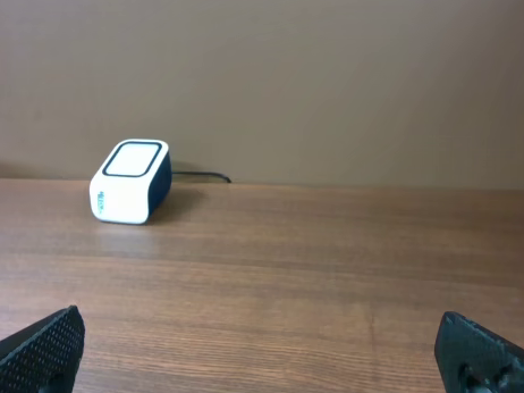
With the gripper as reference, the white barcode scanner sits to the left.
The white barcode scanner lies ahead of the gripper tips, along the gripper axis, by 39 cm.
